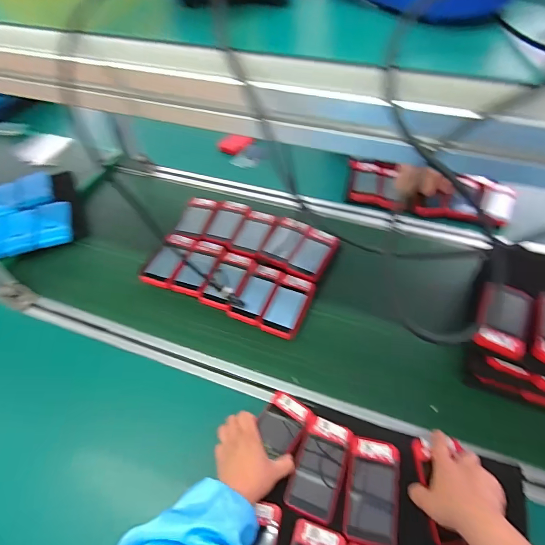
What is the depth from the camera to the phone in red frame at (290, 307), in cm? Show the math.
Edges: (301, 278), (274, 335)
True size across the view ~ 11.5 cm
Size in the image = sqrt((301 - 274)**2 + (335 - 278)**2) = 63 px
Focal length ~ 370 px
Depth = focal length * true size / size in the image = 370 * 11.5 / 63 = 67.5 cm
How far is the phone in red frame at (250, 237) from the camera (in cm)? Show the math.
Edges: (264, 213), (241, 254)
True size across the view ~ 10.0 cm
Size in the image = sqrt((264 - 241)**2 + (254 - 213)**2) = 47 px
Depth = focal length * true size / size in the image = 370 * 10.0 / 47 = 78.7 cm
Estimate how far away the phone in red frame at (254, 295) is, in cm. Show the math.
Edges: (267, 266), (241, 321)
True size across the view ~ 11.2 cm
Size in the image = sqrt((267 - 241)**2 + (321 - 266)**2) = 61 px
Depth = focal length * true size / size in the image = 370 * 11.2 / 61 = 67.9 cm
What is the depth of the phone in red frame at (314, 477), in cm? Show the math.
Edges: (332, 422), (305, 516)
True size across the view ~ 13.3 cm
Size in the image = sqrt((332 - 305)**2 + (516 - 422)**2) = 98 px
Depth = focal length * true size / size in the image = 370 * 13.3 / 98 = 50.2 cm
